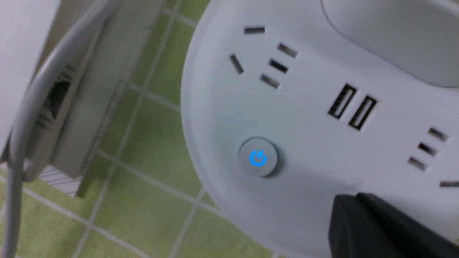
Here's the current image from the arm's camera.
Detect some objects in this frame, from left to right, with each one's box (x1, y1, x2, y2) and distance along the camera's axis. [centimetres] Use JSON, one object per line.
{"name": "gray cable", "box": [1, 0, 119, 258], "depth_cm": 12.9}
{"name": "white power strip", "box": [181, 0, 459, 258], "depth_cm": 12.5}

